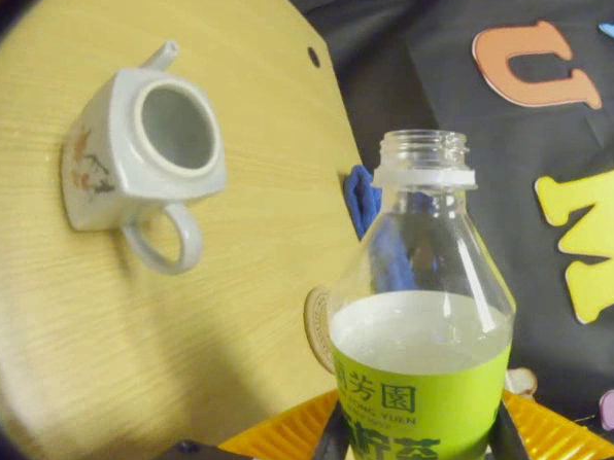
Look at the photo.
the round coaster at (316, 326) farther than the surface at (421, 302) by = 221 mm
the surface at (499, 63) farther than the surface at (456, 357) by = 556 mm
the surface at (388, 22) farther than the surface at (410, 206) by = 652 mm
the surface at (319, 143) farther than the surface at (440, 238) by = 443 mm
the round coaster at (316, 326) to the surface at (319, 143) dist = 348 mm
